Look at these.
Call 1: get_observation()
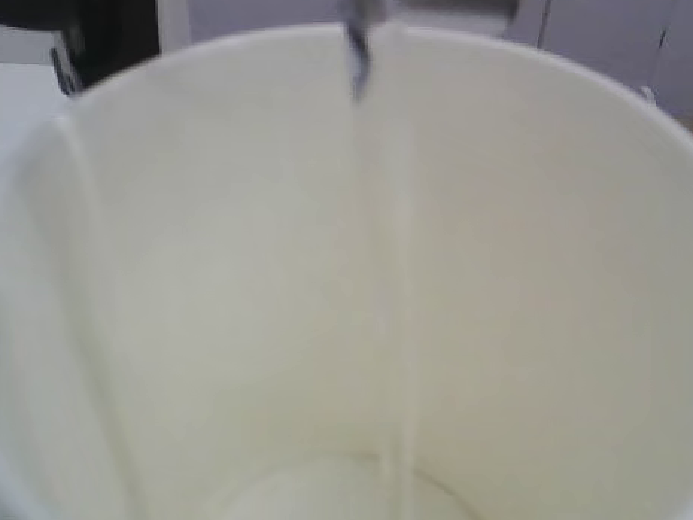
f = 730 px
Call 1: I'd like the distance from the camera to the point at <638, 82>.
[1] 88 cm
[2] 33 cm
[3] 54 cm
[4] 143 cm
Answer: [4] 143 cm
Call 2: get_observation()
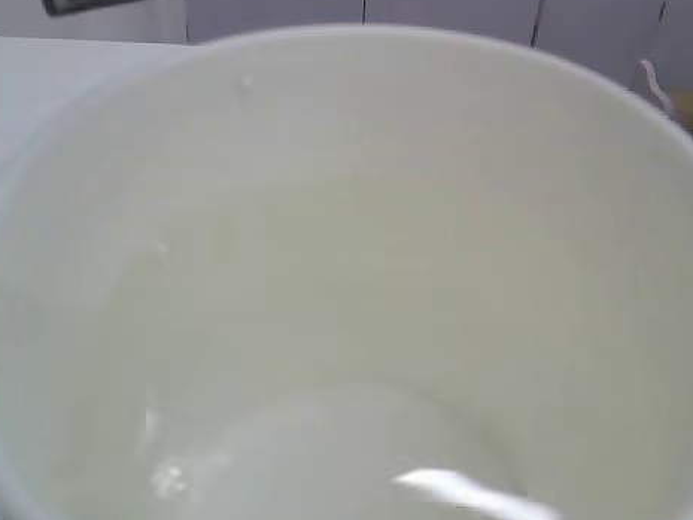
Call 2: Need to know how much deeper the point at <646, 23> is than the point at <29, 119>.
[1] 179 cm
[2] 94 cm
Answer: [2] 94 cm
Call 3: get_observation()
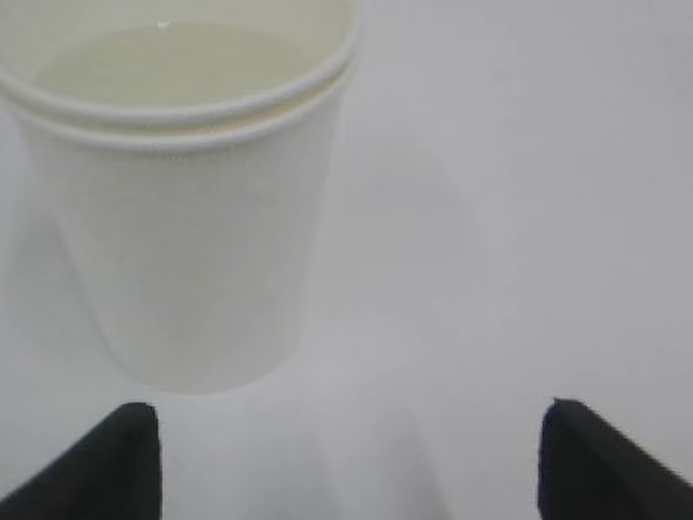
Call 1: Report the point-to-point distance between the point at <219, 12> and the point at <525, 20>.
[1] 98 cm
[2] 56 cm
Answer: [2] 56 cm
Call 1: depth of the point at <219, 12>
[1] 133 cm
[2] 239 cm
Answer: [1] 133 cm
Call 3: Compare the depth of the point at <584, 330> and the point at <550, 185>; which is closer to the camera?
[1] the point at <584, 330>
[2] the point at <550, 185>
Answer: [1] the point at <584, 330>
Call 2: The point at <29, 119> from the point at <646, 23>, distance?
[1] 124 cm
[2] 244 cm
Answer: [1] 124 cm
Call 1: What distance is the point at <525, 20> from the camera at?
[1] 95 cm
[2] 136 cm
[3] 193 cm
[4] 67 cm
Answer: [2] 136 cm
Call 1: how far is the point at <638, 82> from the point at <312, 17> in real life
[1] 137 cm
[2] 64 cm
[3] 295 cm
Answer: [2] 64 cm
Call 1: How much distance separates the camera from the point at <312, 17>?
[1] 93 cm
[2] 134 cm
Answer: [2] 134 cm
